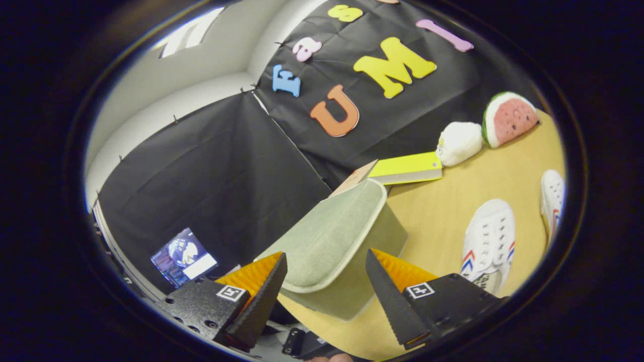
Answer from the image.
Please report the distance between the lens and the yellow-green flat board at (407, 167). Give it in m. 0.493 m.
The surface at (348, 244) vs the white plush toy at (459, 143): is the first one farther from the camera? No.
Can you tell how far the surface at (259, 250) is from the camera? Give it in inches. 37.6 in.
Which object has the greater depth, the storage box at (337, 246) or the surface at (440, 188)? The surface at (440, 188).
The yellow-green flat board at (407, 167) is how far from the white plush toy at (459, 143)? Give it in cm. 20.8 cm.
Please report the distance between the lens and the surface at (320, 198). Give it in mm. 1166 mm.
